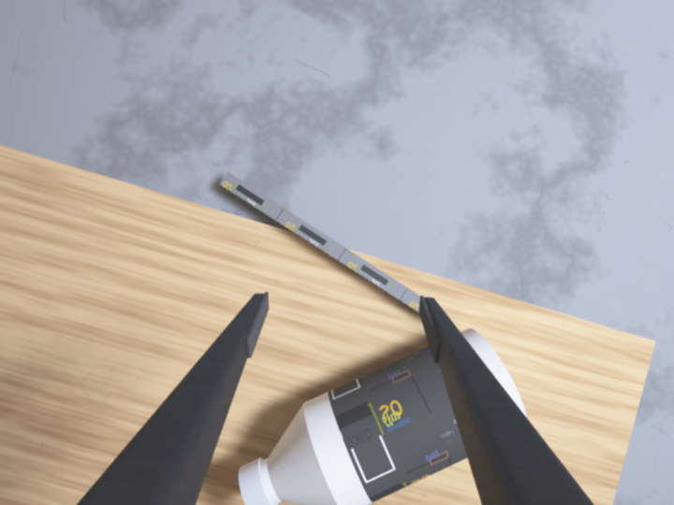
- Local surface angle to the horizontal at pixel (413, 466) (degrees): 23
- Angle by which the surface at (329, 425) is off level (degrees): 45
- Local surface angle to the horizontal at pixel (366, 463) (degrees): 1
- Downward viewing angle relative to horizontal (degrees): 87
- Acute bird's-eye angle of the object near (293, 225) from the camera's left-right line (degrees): 33
